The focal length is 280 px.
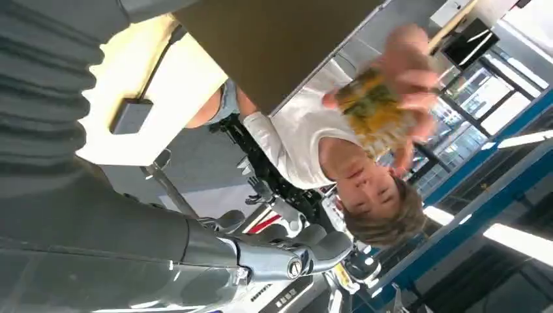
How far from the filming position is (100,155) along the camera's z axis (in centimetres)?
50.3

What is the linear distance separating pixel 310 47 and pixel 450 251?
4145 millimetres

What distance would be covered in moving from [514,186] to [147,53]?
13.936ft

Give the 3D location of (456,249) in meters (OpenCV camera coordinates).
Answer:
(2.235, 1.134, 3.491)

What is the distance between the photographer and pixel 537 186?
3.290 m

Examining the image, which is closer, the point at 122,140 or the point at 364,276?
the point at 122,140

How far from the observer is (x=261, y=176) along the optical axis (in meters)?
2.105

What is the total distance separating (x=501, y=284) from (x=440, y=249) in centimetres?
89.8

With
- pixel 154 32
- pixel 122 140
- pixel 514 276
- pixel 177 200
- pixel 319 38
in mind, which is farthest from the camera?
pixel 514 276

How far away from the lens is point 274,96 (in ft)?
0.792

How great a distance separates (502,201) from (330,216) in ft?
9.002

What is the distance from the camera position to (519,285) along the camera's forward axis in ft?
8.481

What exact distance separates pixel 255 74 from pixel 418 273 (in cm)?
417.8

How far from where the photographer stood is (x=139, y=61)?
1.358 feet

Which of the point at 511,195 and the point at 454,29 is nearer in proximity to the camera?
the point at 454,29

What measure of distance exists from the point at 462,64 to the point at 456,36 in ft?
0.835

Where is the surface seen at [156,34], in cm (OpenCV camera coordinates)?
(-17.3, -17.8, 40.1)

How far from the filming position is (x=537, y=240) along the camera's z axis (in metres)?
2.322

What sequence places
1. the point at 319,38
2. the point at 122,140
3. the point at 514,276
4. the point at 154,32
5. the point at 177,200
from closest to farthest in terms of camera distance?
the point at 319,38
the point at 154,32
the point at 122,140
the point at 177,200
the point at 514,276

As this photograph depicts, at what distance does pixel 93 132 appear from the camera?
1.485 feet

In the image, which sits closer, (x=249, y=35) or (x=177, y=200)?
(x=249, y=35)

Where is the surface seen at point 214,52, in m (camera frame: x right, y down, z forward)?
(-0.064, -0.109, 0.287)

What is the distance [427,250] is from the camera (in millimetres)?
3603
